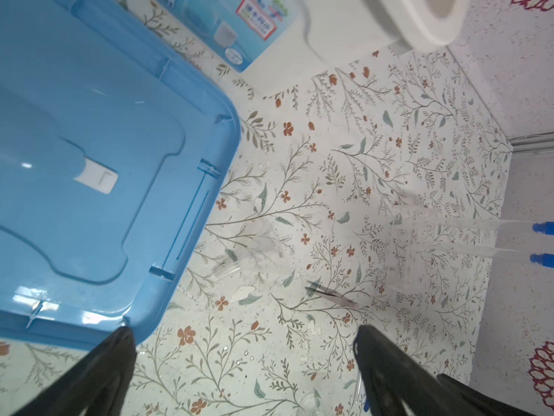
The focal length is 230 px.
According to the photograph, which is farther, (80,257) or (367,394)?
(80,257)

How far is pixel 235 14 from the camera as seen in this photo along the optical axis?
17.1cm

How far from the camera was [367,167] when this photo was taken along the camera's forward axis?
1.272 feet

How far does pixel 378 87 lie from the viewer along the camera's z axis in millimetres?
393

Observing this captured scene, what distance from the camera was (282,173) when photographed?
293mm

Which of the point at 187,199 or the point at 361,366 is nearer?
the point at 361,366

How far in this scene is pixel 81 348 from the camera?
0.566 feet

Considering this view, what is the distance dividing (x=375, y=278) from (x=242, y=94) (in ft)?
1.12

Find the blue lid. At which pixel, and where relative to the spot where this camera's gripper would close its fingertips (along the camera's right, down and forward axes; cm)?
(43, 144), offset (-16.6, -9.6, 6.3)

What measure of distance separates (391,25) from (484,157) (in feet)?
2.16

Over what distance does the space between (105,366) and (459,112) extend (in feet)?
2.29

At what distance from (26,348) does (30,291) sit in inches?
1.79

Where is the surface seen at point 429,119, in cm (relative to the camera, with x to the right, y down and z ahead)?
(28.8, -16.0, 48.5)

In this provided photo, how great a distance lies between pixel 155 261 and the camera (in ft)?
0.68

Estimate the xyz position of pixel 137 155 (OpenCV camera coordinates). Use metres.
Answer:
(-0.126, -0.044, 0.195)

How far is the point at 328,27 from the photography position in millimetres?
155

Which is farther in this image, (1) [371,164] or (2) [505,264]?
(2) [505,264]

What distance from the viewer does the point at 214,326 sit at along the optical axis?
0.25 m
